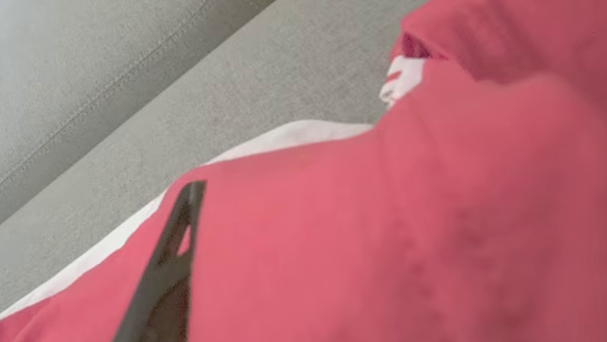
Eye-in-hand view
* **less depth (the point at x=328, y=7 vs the point at x=51, y=142):** The point at x=328, y=7.
* **deeper object, the point at x=96, y=190 vs the point at x=354, y=87:** The point at x=96, y=190.
* **distance camera to the point at x=147, y=194:** 24.2cm.
* **which farther the point at x=119, y=5 or the point at x=517, y=14:** The point at x=119, y=5.
* **Euclidean distance the point at x=517, y=14 to the point at x=51, y=142:** 46.5cm.
